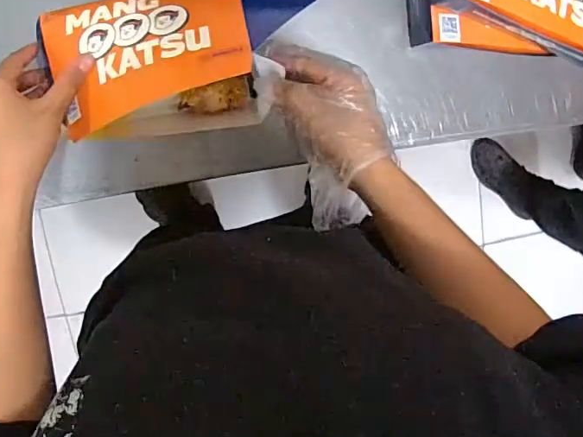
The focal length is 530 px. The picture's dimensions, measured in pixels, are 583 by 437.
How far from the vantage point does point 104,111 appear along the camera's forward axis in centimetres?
37.5

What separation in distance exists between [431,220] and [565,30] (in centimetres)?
20.1

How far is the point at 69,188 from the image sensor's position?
489mm

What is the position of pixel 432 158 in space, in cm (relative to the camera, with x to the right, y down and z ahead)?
(39.9, -16.9, 146.3)

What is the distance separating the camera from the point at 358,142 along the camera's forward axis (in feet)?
1.360

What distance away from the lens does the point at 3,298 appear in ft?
1.077

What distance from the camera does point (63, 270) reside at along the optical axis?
1.399 meters

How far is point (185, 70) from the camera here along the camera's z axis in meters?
0.361

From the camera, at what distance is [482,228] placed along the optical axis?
1466mm

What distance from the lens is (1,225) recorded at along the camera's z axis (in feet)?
1.073

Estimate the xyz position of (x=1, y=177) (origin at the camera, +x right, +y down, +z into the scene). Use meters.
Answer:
(-0.198, -0.028, 0.326)

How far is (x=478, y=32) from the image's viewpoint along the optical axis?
43.9 cm

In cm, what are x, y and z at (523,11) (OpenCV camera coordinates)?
(19.1, -16.6, 37.9)
